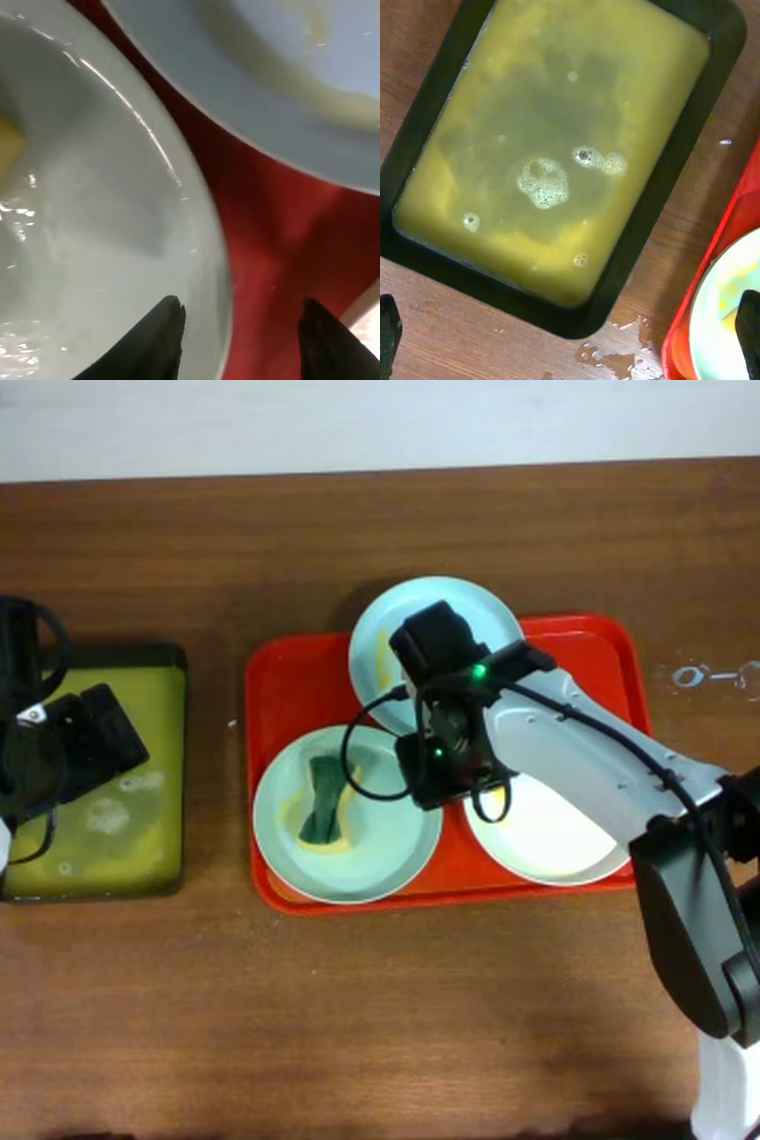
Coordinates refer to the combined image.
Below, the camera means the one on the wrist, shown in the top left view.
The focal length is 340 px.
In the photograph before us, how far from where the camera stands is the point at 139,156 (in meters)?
0.106

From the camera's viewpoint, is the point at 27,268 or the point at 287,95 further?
the point at 27,268

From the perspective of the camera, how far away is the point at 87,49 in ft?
0.319

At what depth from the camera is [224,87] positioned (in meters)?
0.086

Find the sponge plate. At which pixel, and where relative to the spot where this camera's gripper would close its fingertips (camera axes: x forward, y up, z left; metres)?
[94, 232], offset (0.027, 0.020, 0.045)

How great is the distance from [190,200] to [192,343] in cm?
4.9

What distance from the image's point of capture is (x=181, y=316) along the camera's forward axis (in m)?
0.101

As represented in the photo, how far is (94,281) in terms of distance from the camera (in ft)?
0.415

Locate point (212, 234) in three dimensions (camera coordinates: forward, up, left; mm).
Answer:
(100, -13, -7)

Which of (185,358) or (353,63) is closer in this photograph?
(353,63)

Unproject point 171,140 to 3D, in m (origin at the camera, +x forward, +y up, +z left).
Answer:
(0.096, 0.014, 0.005)

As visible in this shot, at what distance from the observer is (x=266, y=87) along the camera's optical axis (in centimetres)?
9.1

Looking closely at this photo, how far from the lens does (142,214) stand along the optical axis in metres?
0.113

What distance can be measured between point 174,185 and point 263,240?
0.110 feet

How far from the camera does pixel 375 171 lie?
0.264 ft

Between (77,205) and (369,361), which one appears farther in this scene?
(77,205)

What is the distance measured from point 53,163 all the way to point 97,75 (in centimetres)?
3.3
